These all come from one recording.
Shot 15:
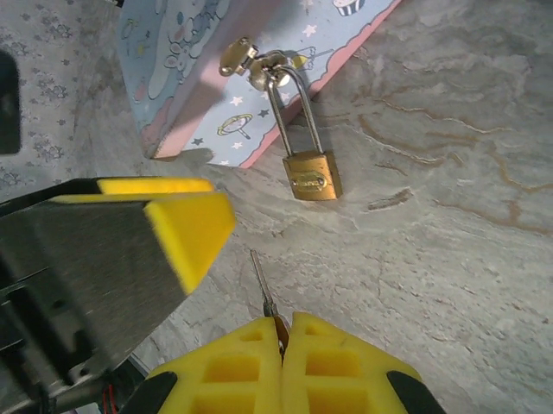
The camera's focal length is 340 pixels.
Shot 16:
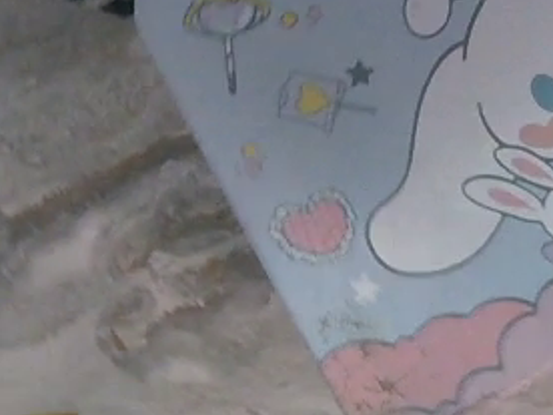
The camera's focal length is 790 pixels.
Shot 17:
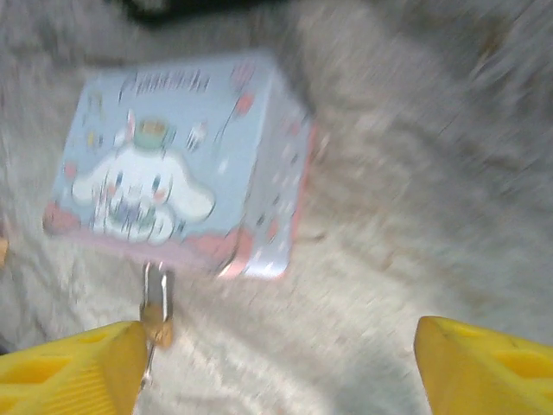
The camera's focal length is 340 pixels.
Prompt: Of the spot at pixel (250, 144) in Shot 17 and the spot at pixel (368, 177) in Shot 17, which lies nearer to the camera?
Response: the spot at pixel (250, 144) in Shot 17

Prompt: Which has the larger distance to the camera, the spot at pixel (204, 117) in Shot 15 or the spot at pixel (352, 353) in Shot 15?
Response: the spot at pixel (204, 117) in Shot 15

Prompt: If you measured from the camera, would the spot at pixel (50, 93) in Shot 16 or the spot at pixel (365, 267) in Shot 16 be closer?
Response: the spot at pixel (365, 267) in Shot 16

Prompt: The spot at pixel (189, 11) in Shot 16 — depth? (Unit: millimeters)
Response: 189 mm

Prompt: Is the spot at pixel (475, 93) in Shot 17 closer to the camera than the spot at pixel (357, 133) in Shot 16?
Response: no

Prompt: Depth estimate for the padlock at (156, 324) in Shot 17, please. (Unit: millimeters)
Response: 249 mm

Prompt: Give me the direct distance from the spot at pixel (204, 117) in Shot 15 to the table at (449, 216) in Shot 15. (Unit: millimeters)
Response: 133 mm

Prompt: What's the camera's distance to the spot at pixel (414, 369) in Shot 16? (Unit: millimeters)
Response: 161 mm

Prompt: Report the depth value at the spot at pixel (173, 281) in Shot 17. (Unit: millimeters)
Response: 276 mm

